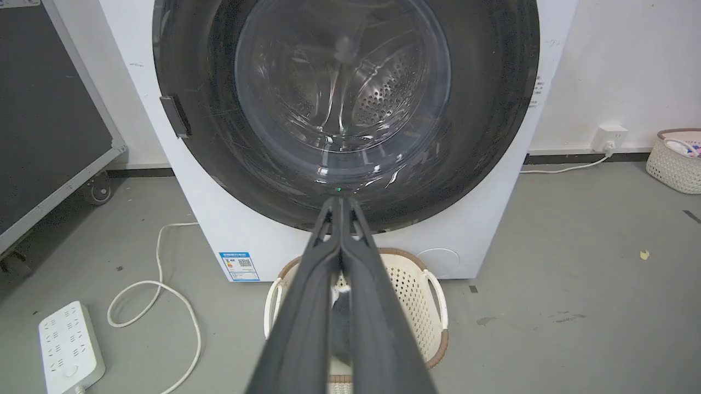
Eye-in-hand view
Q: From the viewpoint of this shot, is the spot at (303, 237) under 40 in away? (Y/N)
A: Y
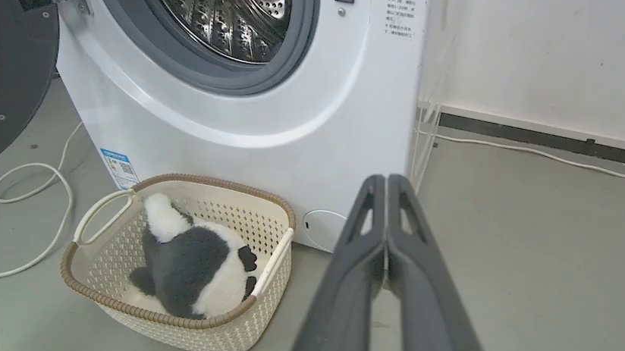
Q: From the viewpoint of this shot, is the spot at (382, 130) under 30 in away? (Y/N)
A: Y
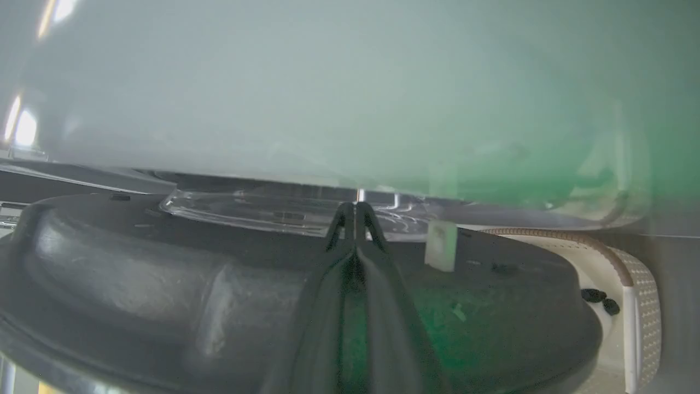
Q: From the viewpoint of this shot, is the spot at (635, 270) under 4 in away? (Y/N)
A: N
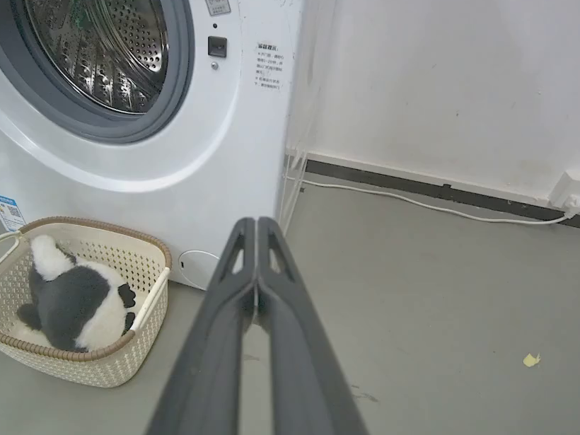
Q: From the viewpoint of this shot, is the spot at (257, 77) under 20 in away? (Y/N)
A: Y
